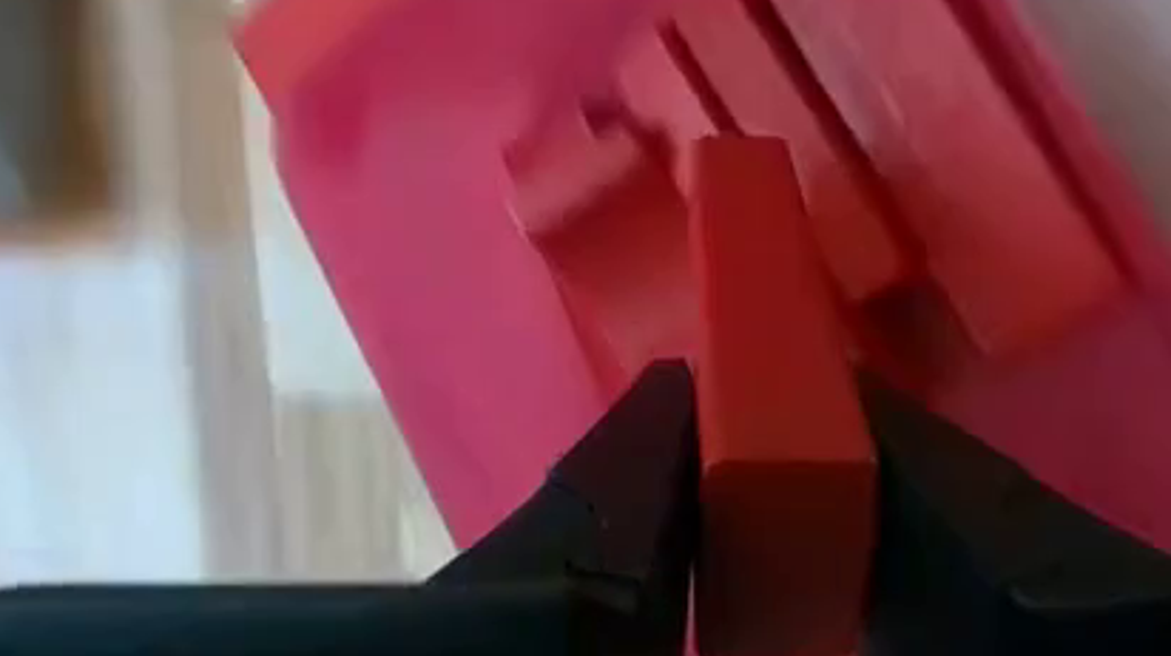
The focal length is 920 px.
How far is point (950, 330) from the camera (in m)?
0.178
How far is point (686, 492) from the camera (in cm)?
7.8
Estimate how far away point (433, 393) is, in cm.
24.0
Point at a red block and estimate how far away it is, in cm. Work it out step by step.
Position in the image: (768, 390)
Edges: (701, 399), (855, 398)
Apparent size = √((855 - 701)² + (399 - 398)²) = 154 px
Actual size ≈ 1.4 cm
Depth = focal length × actual size / apparent size = 920 × 1.4 / 154 = 8.4 cm
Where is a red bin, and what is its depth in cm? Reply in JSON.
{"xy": [430, 188], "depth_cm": 23.0}
